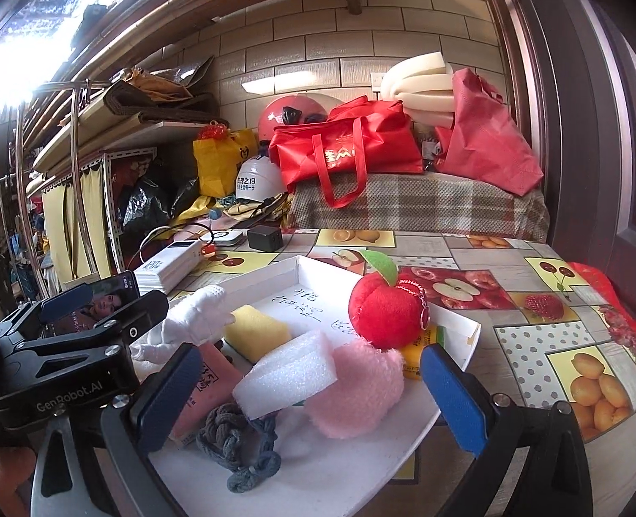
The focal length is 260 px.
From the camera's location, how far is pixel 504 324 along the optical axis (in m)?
0.242

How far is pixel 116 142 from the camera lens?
644 mm

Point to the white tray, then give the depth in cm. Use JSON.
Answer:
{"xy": [371, 469], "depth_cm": 12.1}

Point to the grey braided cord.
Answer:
[241,448]

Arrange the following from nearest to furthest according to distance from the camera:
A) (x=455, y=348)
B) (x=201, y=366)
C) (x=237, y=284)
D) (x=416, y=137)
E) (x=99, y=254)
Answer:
(x=201, y=366), (x=455, y=348), (x=237, y=284), (x=416, y=137), (x=99, y=254)

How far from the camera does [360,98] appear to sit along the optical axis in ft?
2.114

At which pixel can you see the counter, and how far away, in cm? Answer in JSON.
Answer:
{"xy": [526, 287], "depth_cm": 30.6}

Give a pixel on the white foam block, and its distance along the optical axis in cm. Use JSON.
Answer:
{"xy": [287, 374], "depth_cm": 11.4}

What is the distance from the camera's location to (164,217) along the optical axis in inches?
32.99

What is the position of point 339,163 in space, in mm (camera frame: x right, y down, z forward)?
(55, -237, 619)

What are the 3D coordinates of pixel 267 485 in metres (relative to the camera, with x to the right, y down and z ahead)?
(-0.030, 0.136, 0.111)

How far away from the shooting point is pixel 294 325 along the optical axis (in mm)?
270

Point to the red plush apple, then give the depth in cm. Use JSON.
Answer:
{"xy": [384, 315], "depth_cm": 17.4}

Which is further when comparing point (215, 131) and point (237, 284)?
point (215, 131)

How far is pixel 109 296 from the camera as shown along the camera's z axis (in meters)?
0.236

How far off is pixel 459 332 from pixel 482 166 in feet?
1.741

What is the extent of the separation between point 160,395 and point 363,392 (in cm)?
11.5

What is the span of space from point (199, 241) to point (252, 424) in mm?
399

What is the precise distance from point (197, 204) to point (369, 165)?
0.614 metres

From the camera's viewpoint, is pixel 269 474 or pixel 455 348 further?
pixel 455 348

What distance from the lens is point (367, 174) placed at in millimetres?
644

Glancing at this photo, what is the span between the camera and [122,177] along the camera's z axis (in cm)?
82.6
